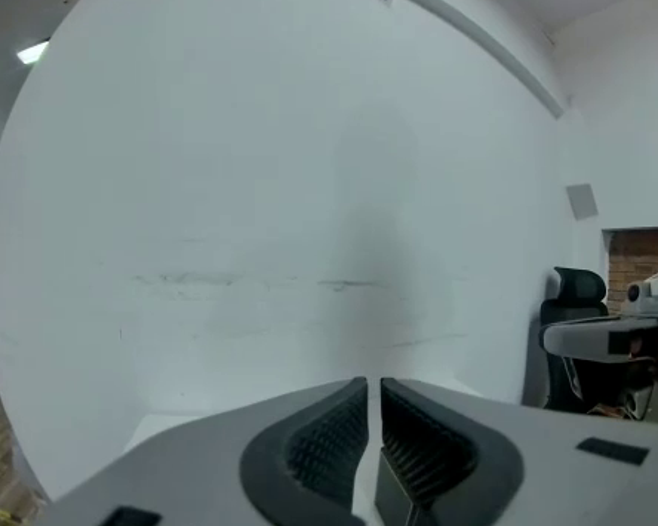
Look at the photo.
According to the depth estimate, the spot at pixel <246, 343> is 41 centimeters from the camera.
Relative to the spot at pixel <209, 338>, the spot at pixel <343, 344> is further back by 7 centimeters.
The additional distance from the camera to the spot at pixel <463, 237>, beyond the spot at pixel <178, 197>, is 17 centimeters.
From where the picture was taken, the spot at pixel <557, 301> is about 59 centimeters away.
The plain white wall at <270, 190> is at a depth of 42 centimeters.
